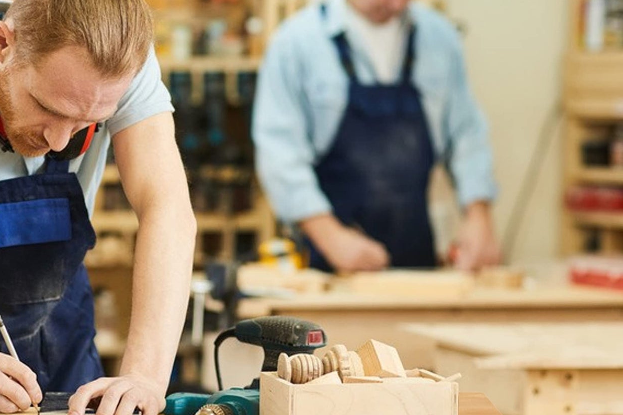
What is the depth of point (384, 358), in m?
2.072
